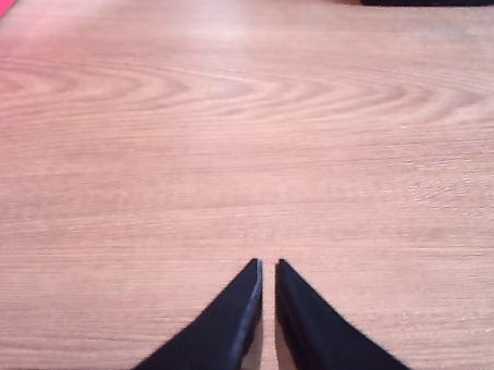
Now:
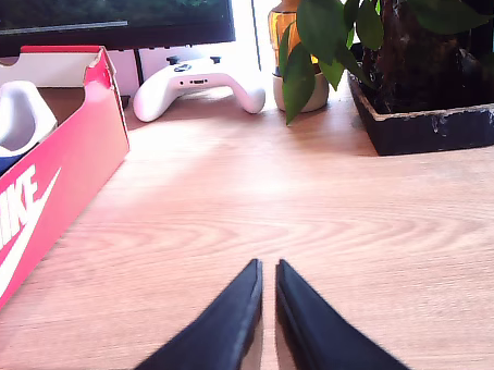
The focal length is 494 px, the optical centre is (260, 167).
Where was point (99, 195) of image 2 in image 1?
[2, 21]
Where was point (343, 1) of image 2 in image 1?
out of view
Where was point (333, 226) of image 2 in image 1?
[308, 87]
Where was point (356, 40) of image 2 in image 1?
out of view
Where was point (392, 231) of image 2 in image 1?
[378, 97]
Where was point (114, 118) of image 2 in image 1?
out of view
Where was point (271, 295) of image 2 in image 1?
[232, 166]
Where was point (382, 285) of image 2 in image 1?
[366, 161]
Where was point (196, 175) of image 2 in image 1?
[134, 8]
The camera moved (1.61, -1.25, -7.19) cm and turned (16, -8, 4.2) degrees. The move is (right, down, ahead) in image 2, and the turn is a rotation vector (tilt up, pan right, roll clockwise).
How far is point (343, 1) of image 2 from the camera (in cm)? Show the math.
In image 1: out of view, so can't triangulate
Estimated depth ~ 43.2 cm
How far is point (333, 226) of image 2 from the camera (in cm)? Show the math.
In image 1: (308, 87)
Lens distortion: small
With the camera's turn undone = (308, 87) rotated by (-16, 8, -4.2) degrees = (378, 220)
Parallax in x = 378 - 333 = 45 px
Pixels from centre = 378 - 260 = 118 px
Depth = (focal length * move right - pixels from centre * move ahead) / parallax = (494 * 1.61 - 118 * (-7.19)) / 45 = (795.34 - (-848.42)) / 45 = 1643.76 / 45 = 36.5 cm
